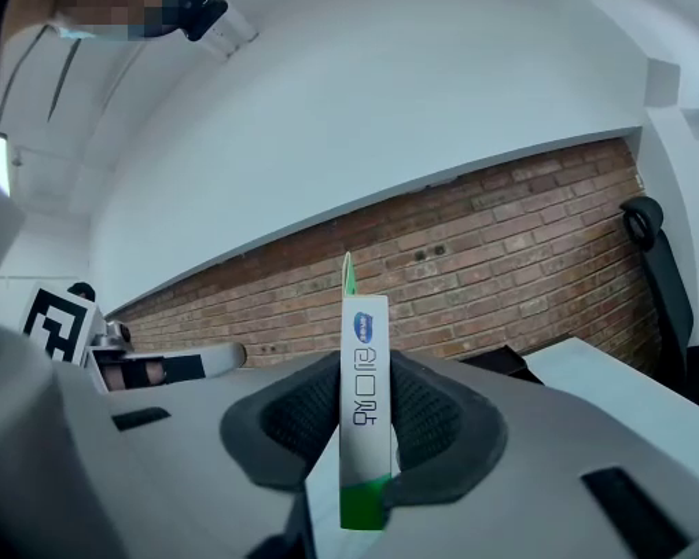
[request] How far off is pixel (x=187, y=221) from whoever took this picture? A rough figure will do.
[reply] About 89cm from the camera.
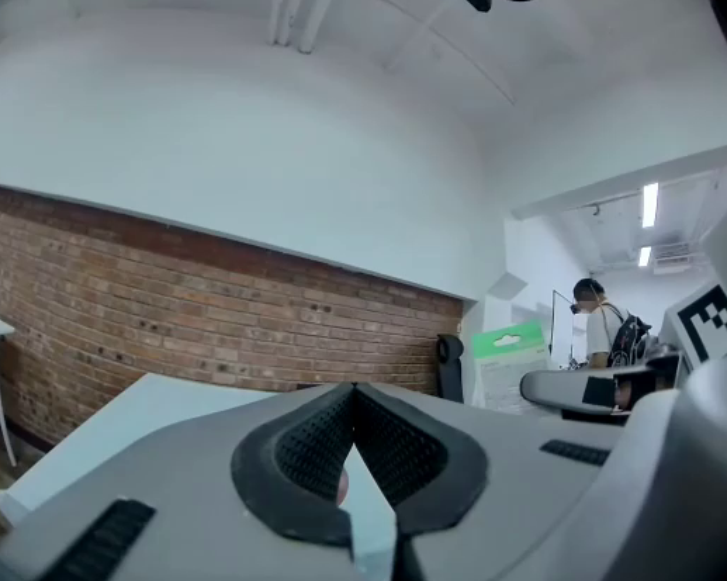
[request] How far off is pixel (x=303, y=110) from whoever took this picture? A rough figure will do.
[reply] About 88cm from the camera.
